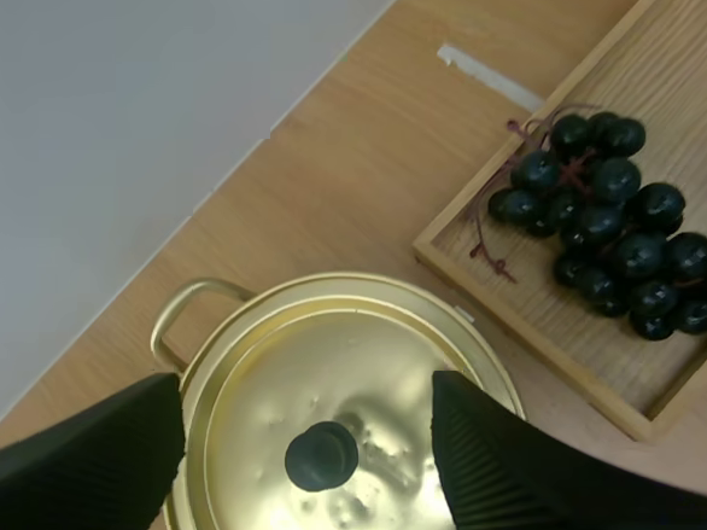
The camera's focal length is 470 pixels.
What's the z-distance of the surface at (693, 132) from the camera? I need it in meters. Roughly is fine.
0.28 m.
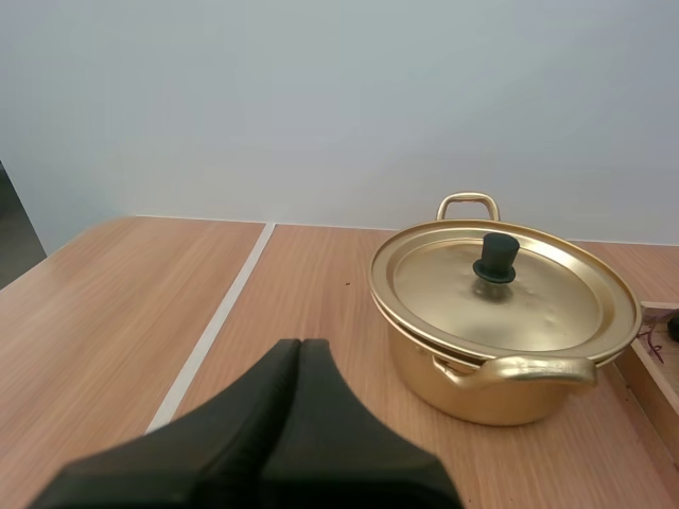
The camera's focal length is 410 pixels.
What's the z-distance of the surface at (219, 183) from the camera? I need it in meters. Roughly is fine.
0.49 m.
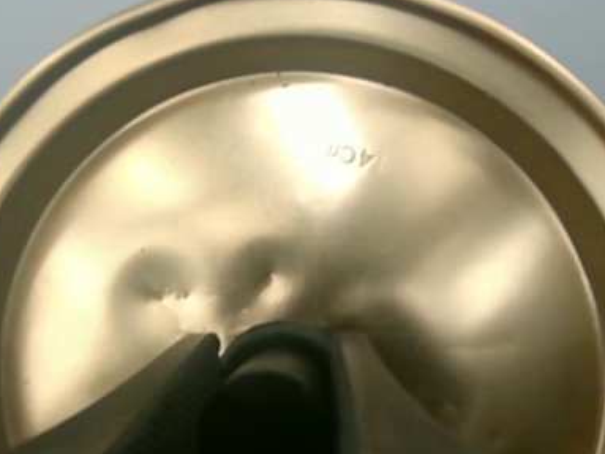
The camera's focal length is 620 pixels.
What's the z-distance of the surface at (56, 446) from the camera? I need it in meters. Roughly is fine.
0.08 m.
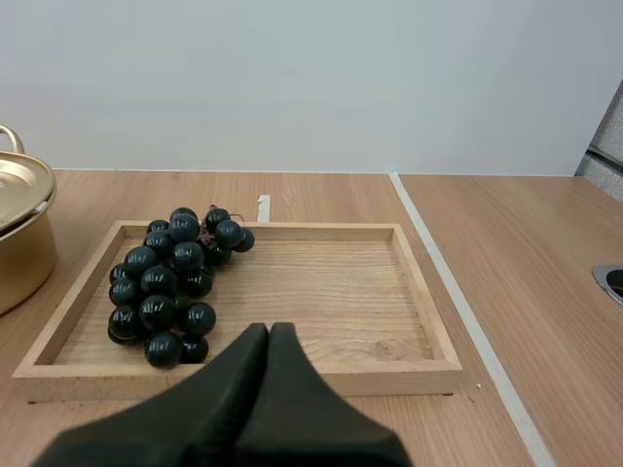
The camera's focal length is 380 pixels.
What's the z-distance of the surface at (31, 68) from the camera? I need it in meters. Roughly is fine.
0.40 m.
